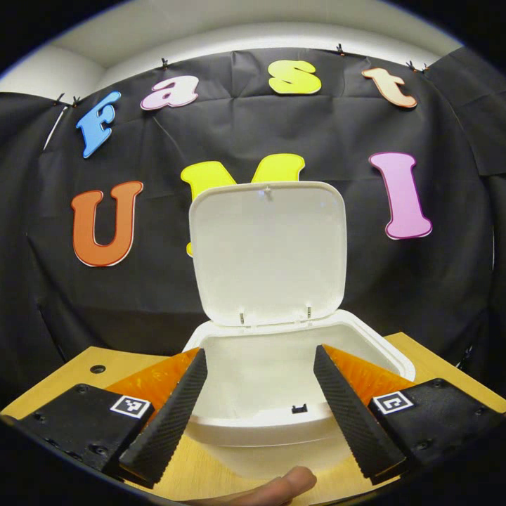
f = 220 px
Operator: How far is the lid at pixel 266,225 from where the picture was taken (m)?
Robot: 0.24 metres
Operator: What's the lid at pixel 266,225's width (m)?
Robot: 0.17 metres
